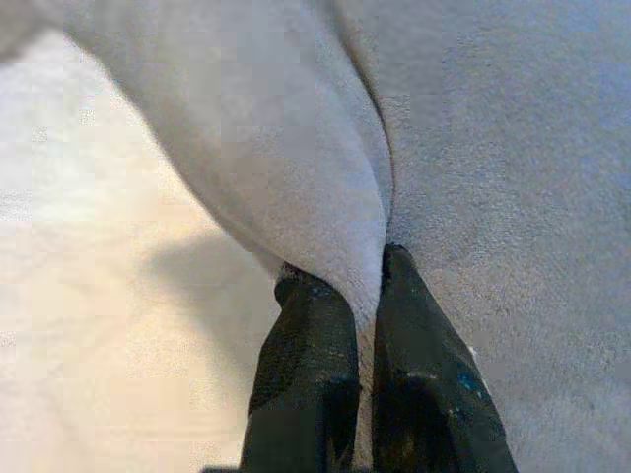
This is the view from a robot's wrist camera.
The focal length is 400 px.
point x=221, y=144 z-depth: 8 cm.
viewer distance to the grey fabric @ x=315, y=176: 8 cm.
point x=229, y=190 z-depth: 8 cm.
point x=571, y=435 distance from viewpoint: 10 cm.
point x=229, y=78 range from camera: 8 cm.
